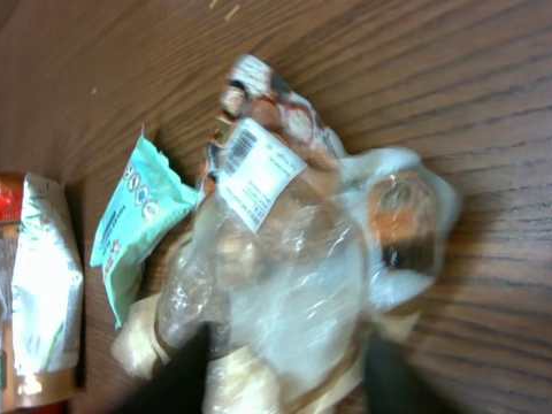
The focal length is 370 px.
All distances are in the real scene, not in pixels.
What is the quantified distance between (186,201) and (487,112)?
0.586 ft

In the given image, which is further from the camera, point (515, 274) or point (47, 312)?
point (47, 312)

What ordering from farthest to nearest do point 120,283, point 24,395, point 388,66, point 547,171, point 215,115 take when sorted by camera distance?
point 24,395 > point 120,283 > point 215,115 > point 388,66 > point 547,171

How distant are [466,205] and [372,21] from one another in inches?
3.84

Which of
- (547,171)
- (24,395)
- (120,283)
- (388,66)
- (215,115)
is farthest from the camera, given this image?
(24,395)

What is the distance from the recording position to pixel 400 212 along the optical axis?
12.9 cm

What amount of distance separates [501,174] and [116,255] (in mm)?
234

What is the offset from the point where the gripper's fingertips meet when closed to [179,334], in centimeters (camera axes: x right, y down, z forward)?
(-5.5, 3.5, 11.0)

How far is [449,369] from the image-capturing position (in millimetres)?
143

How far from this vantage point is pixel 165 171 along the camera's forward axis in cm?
26.2

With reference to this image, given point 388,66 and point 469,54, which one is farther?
point 388,66

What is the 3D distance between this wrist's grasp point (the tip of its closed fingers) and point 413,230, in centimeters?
6.2

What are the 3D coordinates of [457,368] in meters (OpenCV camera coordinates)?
(0.070, 0.062, 0.141)

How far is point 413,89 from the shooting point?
0.523 feet

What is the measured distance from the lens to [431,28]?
6.13 inches

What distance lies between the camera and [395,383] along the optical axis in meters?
0.07

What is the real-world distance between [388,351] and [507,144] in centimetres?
10.1

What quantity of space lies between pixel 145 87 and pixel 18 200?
7.65 inches

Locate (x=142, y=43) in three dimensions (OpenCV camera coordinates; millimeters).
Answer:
(-116, -141, 323)

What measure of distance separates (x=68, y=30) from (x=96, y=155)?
0.19 metres

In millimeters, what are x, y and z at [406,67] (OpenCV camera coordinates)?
(58, -62, 162)

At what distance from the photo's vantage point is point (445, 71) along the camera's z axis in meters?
0.15

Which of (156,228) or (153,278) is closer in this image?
(156,228)

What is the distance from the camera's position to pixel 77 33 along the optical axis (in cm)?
42.4

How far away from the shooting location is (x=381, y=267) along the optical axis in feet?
0.44

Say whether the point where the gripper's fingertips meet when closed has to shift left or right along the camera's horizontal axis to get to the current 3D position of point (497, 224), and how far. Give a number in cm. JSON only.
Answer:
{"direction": "right", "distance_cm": 8.0}

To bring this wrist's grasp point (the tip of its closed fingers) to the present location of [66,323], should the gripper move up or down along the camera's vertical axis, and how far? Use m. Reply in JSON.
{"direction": "down", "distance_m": 0.076}
